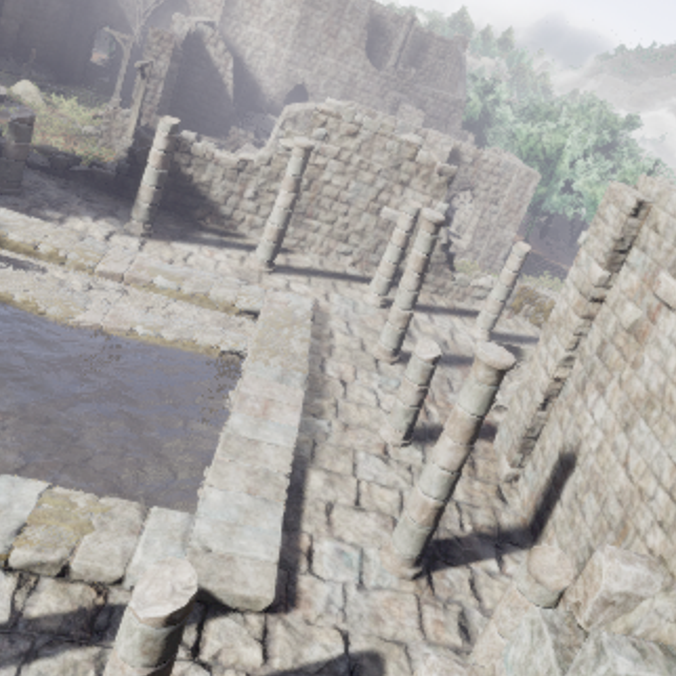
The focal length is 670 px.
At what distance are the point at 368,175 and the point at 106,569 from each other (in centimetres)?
1507

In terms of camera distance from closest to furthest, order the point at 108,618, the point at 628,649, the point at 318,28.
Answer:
1. the point at 628,649
2. the point at 108,618
3. the point at 318,28

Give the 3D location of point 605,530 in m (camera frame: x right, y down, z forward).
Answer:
(4.32, 3.05, 10.53)

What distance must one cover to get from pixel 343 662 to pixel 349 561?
1.80 meters

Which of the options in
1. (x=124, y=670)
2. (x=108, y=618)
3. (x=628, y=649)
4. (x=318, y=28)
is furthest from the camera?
(x=318, y=28)

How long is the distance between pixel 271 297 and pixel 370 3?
154 feet

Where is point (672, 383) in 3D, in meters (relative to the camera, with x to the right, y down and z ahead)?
(5.14, 0.69, 9.71)

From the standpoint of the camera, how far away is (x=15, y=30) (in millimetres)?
44005

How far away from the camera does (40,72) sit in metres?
45.9

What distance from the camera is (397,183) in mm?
21412

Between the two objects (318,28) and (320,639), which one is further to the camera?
(318,28)

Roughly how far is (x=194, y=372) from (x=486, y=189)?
2319cm

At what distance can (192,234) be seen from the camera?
20.8 metres

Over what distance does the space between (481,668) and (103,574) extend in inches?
270

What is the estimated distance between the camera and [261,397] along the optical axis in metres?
13.5

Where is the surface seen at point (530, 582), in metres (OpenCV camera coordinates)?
(1.93, 2.38, 6.65)

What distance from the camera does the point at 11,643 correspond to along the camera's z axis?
8.38 metres

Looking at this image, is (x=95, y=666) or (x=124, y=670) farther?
(x=95, y=666)

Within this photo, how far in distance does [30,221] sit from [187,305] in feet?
13.7

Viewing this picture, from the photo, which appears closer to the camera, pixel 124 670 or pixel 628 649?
pixel 628 649

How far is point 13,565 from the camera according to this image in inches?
357

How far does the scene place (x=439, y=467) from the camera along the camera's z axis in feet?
33.5

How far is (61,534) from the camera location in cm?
942
